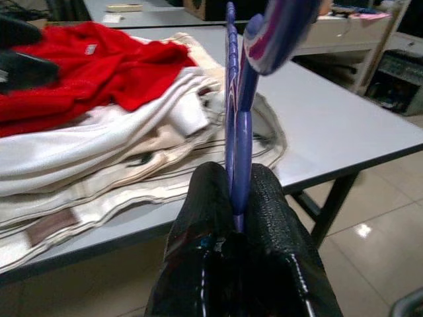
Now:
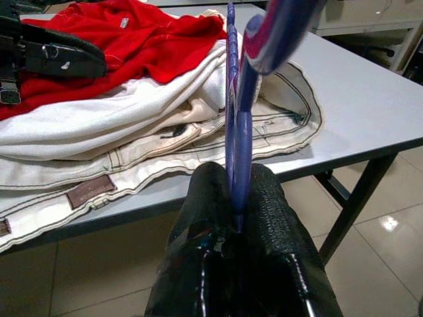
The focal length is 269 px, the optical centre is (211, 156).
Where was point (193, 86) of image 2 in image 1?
[161, 113]
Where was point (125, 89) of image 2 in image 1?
[90, 117]
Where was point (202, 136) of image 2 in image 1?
[169, 163]
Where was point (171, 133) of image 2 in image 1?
[138, 161]
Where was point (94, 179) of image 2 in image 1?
[55, 213]
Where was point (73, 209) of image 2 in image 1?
[31, 246]
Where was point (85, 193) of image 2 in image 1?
[45, 228]
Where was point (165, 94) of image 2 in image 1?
[132, 121]
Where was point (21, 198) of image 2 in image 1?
out of view
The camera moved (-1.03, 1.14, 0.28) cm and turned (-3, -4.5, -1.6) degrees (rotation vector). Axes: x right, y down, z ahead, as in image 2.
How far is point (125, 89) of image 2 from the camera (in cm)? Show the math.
Match in image 1: (90, 117)
Lens distortion: small
Corrected for the turn = (90, 117) rotated by (3, 4.5, 1.6) degrees = (115, 101)
Parallax in y = 101 - 89 = 12 px
Pixels from centre = 101 - 156 = -55 px
Depth = (focal length * move down - pixels from centre * move ahead) / parallax = (269 * 1.14 - (-55) * 0.28) / 12 = (306.66 - (-15.4)) / 12 = 322.06 / 12 = 26.8 cm
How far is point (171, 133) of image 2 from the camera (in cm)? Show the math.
Match in image 1: (138, 161)
Lens distortion: small
Corrected for the turn = (138, 161) rotated by (3, 4.5, 1.6) degrees = (160, 145)
Parallax in y = 145 - 133 = 12 px
Pixels from centre = 145 - 156 = -11 px
Depth = (focal length * move down - pixels from centre * move ahead) / parallax = (269 * 1.14 - (-11) * 0.28) / 12 = (306.66 - (-3.08)) / 12 = 309.74 / 12 = 25.8 cm
